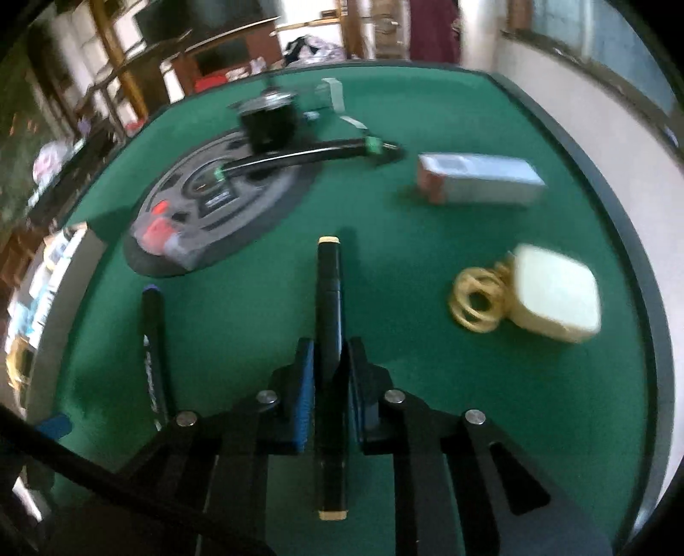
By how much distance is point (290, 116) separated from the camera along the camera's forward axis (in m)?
0.19

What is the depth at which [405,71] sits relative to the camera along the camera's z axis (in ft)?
1.14

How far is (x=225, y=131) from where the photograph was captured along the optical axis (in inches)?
11.51

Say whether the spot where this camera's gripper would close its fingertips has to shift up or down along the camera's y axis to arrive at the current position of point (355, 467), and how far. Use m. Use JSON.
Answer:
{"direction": "down", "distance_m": 0.047}

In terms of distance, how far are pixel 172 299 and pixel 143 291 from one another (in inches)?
1.01

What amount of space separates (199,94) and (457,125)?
0.63 m

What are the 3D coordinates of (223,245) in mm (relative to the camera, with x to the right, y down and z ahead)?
(-75, -26, 179)

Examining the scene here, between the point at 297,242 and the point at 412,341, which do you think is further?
the point at 297,242

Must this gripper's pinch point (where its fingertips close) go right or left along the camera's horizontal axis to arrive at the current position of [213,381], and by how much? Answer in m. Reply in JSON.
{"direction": "left", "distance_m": 0.065}

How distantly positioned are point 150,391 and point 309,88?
43.7 centimetres

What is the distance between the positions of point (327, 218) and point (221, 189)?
0.366 feet

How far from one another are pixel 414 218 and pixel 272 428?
5.82 inches

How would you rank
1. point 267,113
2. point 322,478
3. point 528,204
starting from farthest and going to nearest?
1. point 267,113
2. point 528,204
3. point 322,478

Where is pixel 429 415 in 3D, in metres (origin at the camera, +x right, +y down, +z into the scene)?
(0.030, 0.040, 0.068)

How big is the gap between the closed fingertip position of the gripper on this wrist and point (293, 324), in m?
0.03

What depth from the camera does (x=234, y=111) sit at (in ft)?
1.10

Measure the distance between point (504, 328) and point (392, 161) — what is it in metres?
0.15

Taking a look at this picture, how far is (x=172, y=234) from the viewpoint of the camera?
19.2 cm

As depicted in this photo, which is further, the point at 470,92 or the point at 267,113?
the point at 470,92

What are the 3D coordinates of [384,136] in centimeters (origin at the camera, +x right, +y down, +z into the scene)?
(5.5, -14.0, 22.3)

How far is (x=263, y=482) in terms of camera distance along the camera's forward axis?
52 millimetres

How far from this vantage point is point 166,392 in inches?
5.08

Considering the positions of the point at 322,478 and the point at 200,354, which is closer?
the point at 322,478

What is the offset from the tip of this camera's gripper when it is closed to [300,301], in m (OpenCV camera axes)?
(-0.016, -0.026, 0.018)

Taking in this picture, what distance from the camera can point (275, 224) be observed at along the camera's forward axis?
0.18 m

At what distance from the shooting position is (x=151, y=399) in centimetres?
12.2

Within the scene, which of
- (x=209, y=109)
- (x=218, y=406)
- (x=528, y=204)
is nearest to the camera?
(x=218, y=406)
